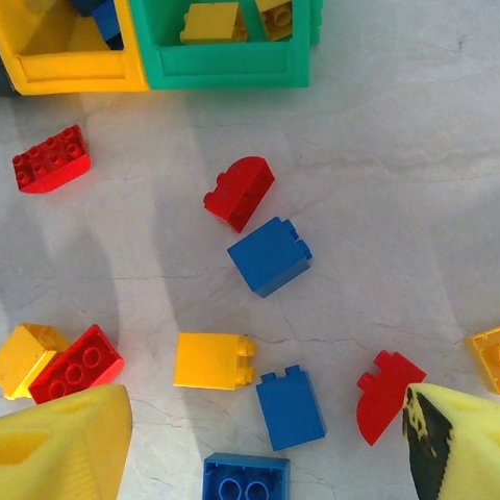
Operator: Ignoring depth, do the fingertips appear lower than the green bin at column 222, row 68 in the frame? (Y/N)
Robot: Y.
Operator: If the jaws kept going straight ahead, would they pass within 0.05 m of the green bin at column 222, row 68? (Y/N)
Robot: N.
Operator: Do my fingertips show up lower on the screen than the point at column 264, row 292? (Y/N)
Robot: Y.
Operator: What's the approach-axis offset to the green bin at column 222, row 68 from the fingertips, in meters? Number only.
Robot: 0.24
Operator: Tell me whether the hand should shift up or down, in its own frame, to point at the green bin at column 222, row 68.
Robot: up
